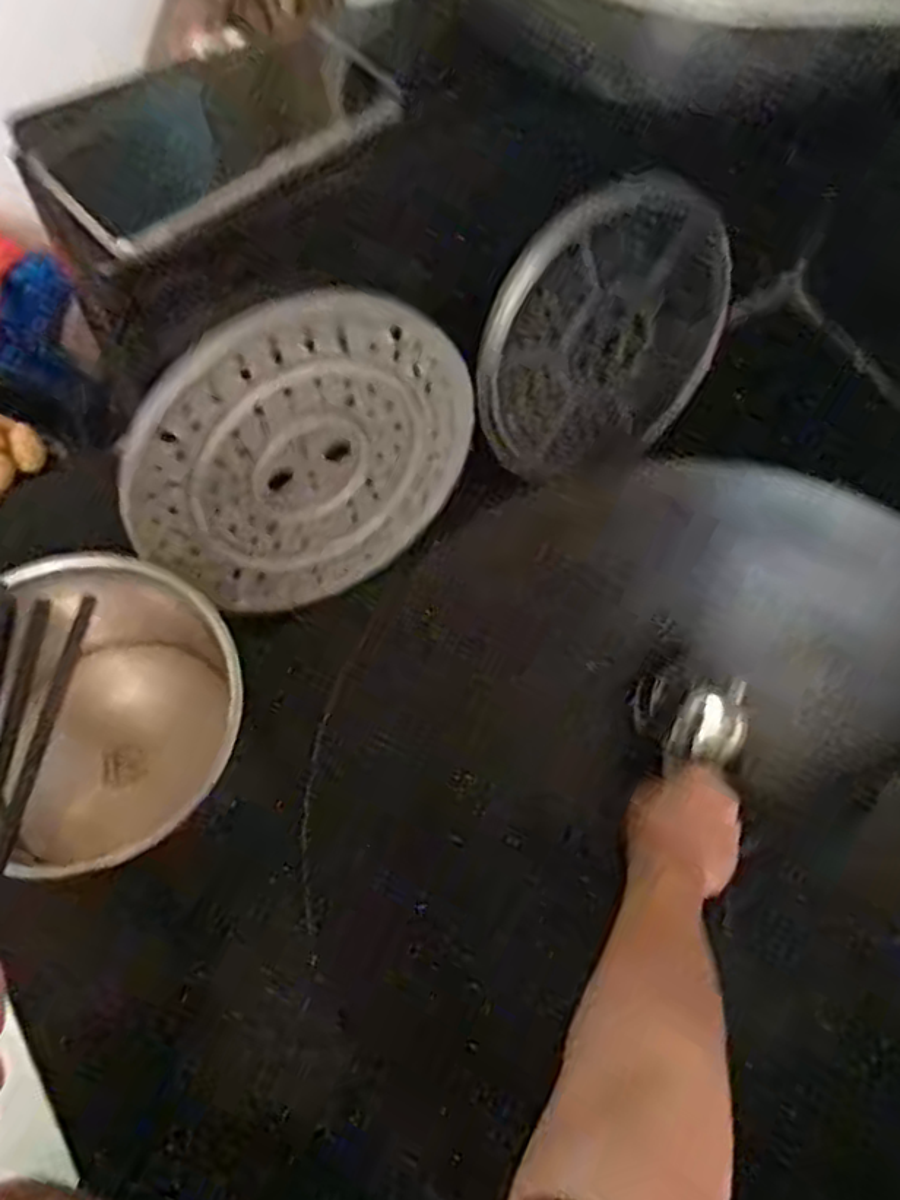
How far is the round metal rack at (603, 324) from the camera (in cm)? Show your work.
Edge pixels: (695, 188), (506, 471)
True size: about 23.6 cm
Size in pixels = sqrt((695 - 506)^2 + (471 - 188)^2) = 340 px
Focal length: about 910 px
Distance = focal length * true size / size in pixels = 910 * 23.6 / 340 = 63.2 cm
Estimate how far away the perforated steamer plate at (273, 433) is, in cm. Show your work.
Edge pixels: (120, 451), (469, 451)
True size: about 21.5 cm
Size in pixels = 469 - 120 = 349 px
Distance = focal length * true size / size in pixels = 910 * 21.5 / 349 = 56.1 cm
